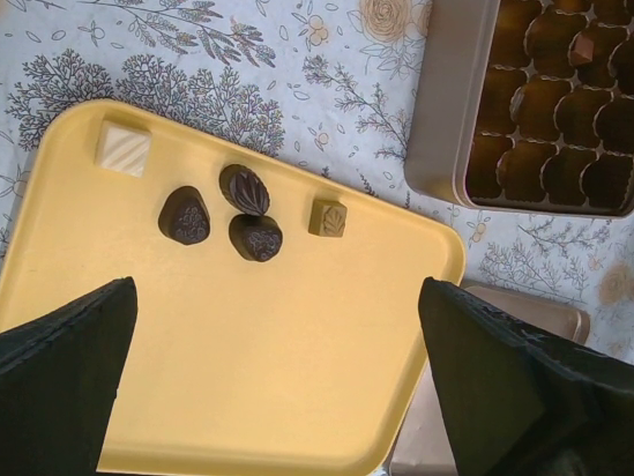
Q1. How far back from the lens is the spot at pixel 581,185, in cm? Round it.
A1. Somewhere near 38 centimetres.

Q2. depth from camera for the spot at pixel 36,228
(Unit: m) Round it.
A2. The spot at pixel 36,228 sits about 0.26 metres away.

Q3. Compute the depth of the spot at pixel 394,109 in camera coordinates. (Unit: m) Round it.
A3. It's 0.35 metres away.

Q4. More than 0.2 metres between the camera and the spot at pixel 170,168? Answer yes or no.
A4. Yes

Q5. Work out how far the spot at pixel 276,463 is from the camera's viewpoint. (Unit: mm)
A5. I'd say 377 millimetres.

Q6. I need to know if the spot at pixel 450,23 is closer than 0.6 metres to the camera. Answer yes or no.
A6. Yes

